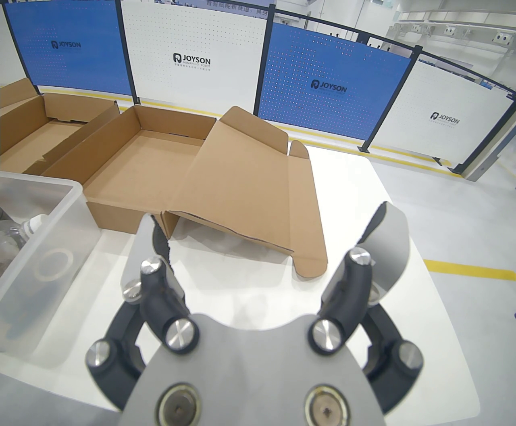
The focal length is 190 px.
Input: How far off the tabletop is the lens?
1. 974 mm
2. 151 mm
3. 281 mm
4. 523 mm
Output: 3
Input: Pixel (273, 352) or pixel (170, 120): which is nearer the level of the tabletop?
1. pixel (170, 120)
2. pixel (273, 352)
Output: 1
